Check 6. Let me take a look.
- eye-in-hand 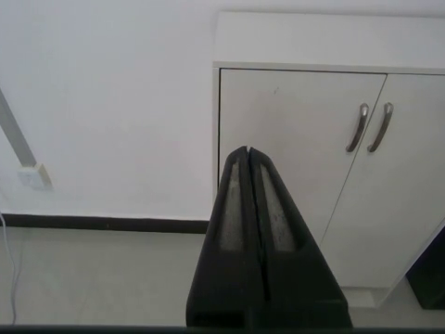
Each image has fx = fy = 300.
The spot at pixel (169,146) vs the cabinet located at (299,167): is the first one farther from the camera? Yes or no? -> Yes
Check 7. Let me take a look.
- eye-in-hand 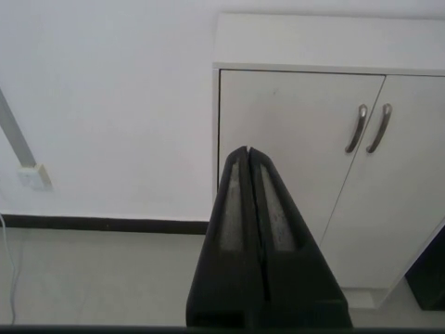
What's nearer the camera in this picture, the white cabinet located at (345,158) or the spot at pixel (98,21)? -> The white cabinet located at (345,158)
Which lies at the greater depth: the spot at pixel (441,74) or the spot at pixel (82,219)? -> The spot at pixel (82,219)
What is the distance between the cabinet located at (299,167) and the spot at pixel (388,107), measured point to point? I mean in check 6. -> Approx. 15 cm
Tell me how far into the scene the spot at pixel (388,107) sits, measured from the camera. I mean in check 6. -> Approx. 42 cm
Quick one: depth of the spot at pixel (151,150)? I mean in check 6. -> Approx. 79 cm
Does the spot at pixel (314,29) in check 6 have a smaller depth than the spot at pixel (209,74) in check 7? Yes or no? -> Yes
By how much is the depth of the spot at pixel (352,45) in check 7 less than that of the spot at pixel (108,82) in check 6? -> 23 cm
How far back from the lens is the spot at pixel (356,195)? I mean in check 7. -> Approx. 54 cm
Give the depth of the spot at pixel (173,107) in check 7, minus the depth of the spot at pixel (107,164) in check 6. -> -12 cm
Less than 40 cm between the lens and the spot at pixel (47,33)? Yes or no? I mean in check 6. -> No
